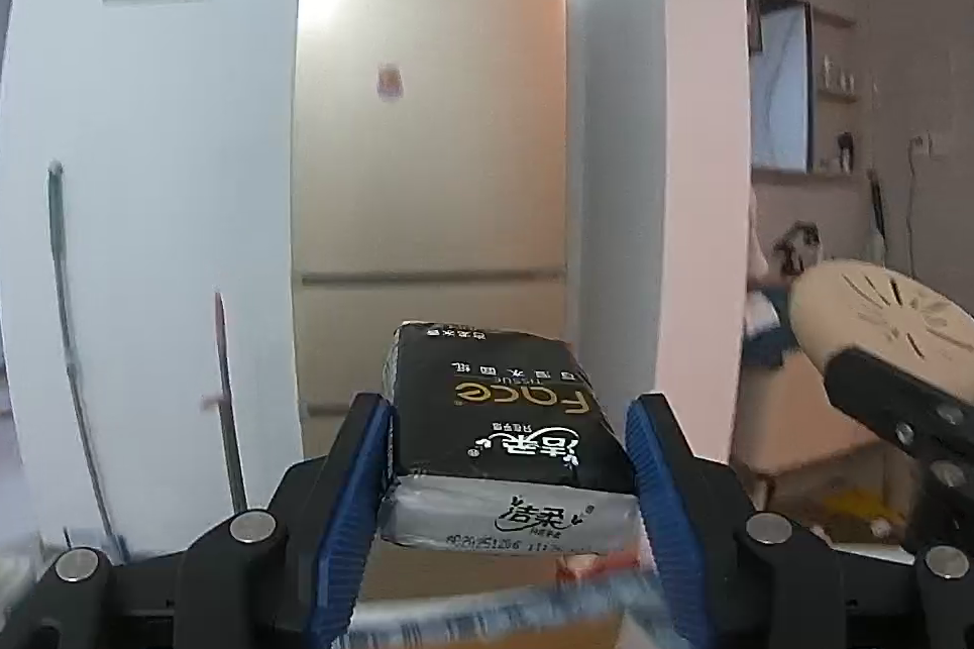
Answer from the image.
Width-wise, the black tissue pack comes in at 4.2 cm.
